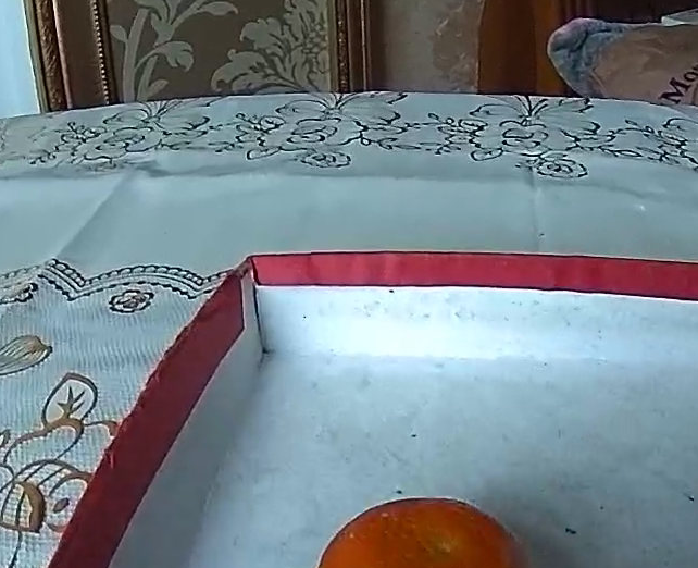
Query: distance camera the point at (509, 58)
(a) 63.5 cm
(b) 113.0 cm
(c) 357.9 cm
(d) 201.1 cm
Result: (b) 113.0 cm
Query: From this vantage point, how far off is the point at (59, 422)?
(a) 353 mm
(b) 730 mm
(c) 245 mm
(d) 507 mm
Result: (c) 245 mm
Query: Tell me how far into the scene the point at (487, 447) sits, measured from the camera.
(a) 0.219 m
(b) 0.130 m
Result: (a) 0.219 m
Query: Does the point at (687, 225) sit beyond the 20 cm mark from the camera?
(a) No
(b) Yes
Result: (b) Yes
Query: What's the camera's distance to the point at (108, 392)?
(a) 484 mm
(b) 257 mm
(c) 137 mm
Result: (b) 257 mm
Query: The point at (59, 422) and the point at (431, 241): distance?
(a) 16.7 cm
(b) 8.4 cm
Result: (a) 16.7 cm
